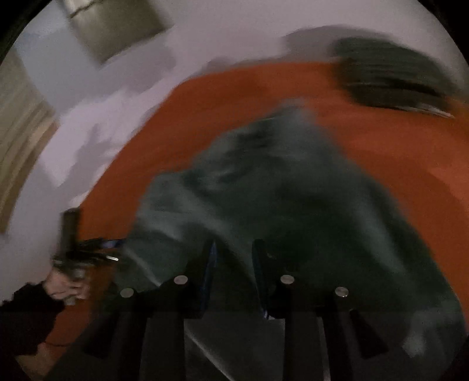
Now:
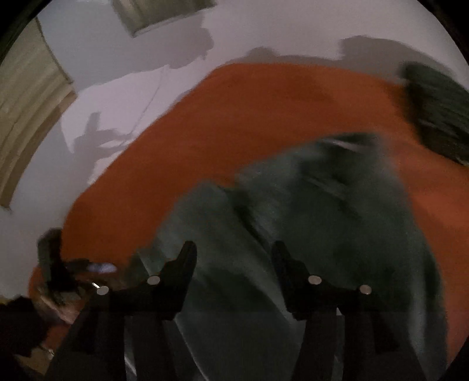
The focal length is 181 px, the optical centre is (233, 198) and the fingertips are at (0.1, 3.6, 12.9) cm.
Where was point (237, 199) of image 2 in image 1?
[191, 178]
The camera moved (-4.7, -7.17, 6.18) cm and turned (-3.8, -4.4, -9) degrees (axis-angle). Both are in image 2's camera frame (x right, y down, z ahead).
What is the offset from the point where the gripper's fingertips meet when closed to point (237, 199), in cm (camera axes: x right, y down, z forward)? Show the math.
Same point in image 1: (191, 178)
Lens distortion: small
Without the rotation = (191, 178) rotated by (3.8, 4.4, 9) degrees = (210, 161)
Parallax in y = 161 - 199 = -38 px
Pixels from centre = 161 - 198 = -37 px
Depth = (focal length × move down - pixels from centre × move ahead) / parallax = (181 × (-7.17) - (-37) × 6.18) / (-38) = (-1297.77 - (-228.66)) / (-38) = -1069.11 / (-38) = 28.1 cm
Right of the camera = (x - centre x) × depth / focal length = (237 - 233) × 28.1 / 181 = 0.6 cm
Down from the camera = (y - centre y) × depth / focal length = (199 - 198) × 28.1 / 181 = 0.2 cm
From the fingertips = (right, down, depth) - fingertips = (0.6, 0.2, 28.1) - (0.1, 3.6, 12.9) = (0.5, -3.4, 15.2) cm
Between the fingers? no
